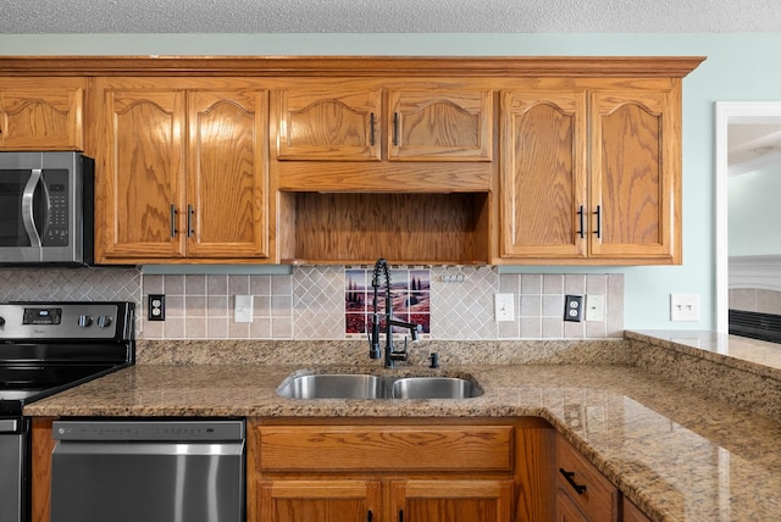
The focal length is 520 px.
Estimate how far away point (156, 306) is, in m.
2.328
